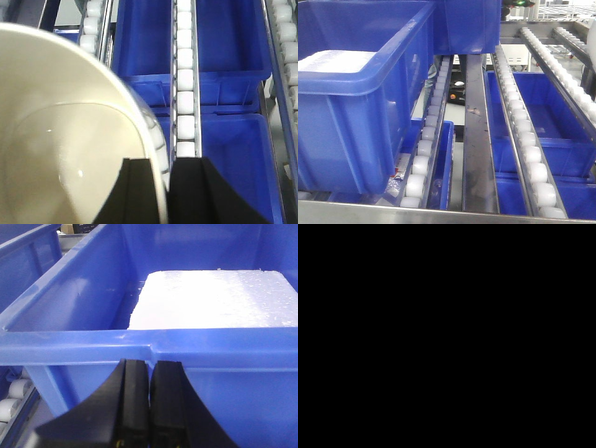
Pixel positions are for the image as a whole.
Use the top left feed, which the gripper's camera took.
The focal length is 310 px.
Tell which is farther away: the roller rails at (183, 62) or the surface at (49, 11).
The surface at (49, 11) is farther.

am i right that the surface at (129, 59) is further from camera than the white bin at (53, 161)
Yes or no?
Yes.

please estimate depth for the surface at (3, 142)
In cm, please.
Maybe 18 cm.

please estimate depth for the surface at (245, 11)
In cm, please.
Roughly 84 cm from the viewpoint.

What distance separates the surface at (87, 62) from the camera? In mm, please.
I'd say 132 mm.

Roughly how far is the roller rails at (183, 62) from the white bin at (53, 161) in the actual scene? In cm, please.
I get 29 cm.

